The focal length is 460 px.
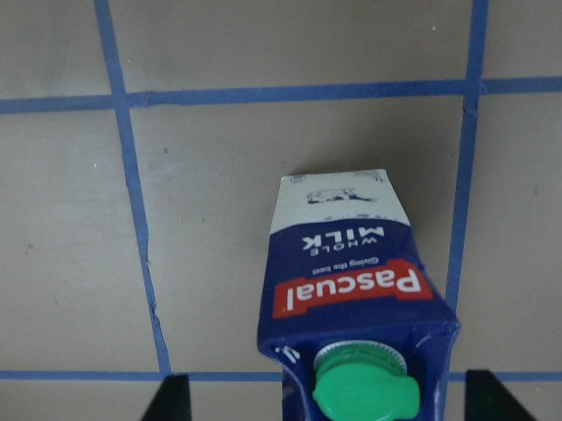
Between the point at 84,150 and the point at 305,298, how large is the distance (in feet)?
0.77

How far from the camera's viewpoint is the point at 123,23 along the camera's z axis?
29.9 centimetres

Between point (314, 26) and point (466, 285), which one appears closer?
point (314, 26)

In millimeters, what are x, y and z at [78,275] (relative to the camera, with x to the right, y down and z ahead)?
(-164, 52, 372)

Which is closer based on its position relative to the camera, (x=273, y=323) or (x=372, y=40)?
(x=273, y=323)

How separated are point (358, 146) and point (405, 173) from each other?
39 mm

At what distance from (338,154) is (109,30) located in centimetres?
17.2

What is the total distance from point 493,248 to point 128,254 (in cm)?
28.0

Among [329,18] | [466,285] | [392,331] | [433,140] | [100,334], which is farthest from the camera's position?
[100,334]

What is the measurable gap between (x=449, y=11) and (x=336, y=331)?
22.5cm

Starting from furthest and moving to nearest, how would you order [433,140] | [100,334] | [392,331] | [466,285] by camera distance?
[100,334] > [466,285] > [433,140] > [392,331]

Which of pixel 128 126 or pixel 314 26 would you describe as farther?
pixel 128 126

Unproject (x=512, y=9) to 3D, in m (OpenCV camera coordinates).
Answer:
(0.142, -0.124, 0.279)

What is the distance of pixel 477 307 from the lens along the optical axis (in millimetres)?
356

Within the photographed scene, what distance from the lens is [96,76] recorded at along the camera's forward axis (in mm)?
313

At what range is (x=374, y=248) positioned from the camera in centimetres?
18.6

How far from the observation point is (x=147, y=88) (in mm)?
313

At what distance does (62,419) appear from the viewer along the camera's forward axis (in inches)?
17.02

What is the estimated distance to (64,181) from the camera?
343mm

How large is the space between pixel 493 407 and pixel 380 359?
3.8cm

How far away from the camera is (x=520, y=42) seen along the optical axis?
0.936ft

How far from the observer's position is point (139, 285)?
0.37 m

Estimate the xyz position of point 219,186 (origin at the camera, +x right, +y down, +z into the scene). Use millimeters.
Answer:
(-45, -17, 335)
